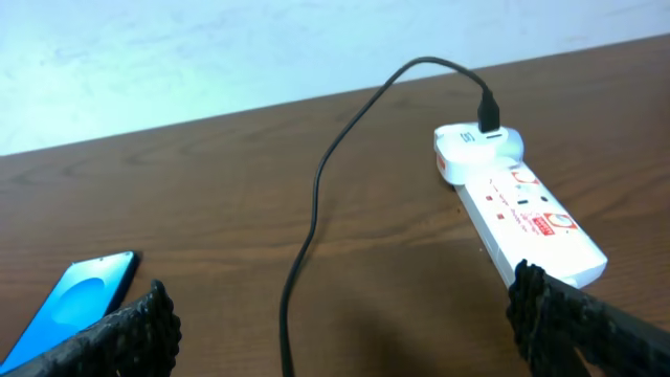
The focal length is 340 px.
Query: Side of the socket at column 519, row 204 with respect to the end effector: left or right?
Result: right
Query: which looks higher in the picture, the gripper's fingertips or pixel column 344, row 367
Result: the gripper's fingertips
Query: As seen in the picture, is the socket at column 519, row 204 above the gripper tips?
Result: yes
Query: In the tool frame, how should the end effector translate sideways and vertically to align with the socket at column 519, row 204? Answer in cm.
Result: right by 14.8 centimeters, down by 5.3 centimeters
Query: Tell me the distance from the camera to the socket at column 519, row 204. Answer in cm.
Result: 26.8 centimeters
